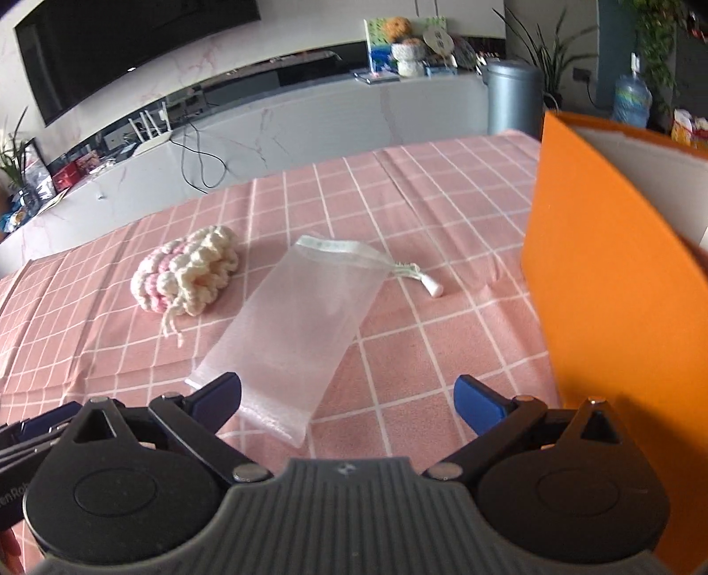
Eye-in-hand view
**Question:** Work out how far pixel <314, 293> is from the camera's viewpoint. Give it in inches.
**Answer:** Approximately 9.1 in.

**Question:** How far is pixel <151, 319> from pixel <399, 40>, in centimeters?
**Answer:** Approximately 147.9 cm.

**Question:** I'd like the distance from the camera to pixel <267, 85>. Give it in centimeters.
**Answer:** About 126.9 cm from the camera.

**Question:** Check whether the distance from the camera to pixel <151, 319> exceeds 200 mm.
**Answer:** yes

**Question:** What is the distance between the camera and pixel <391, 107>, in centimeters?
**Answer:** 120.7 cm or so.

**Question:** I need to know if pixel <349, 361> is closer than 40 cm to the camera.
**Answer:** yes

